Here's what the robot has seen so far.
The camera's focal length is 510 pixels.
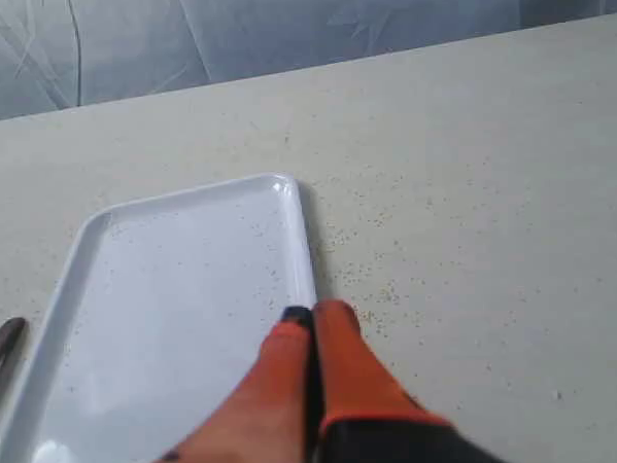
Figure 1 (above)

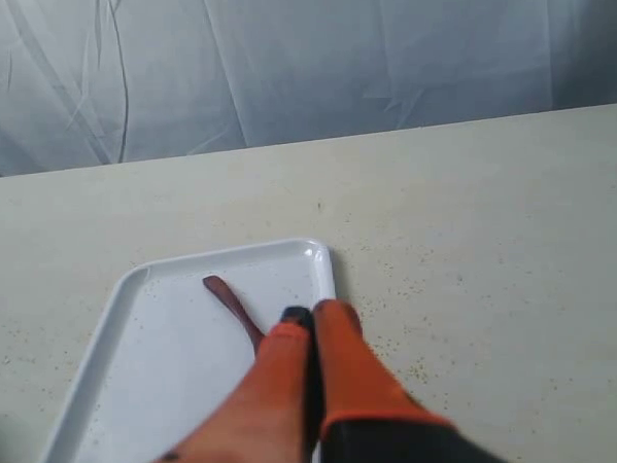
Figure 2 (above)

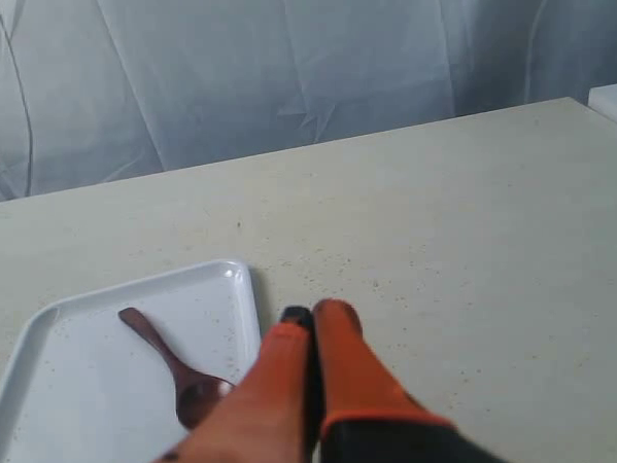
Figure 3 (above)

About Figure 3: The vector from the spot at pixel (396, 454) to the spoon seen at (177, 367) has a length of 33 cm.
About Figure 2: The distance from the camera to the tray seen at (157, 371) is 38 cm.
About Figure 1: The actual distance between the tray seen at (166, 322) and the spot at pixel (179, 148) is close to 24 cm.
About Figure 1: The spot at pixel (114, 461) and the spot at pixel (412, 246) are 23 cm apart.
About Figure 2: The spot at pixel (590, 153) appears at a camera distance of 54 cm.
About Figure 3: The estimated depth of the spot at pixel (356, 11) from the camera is 68 cm.
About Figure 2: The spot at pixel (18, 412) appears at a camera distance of 37 cm.
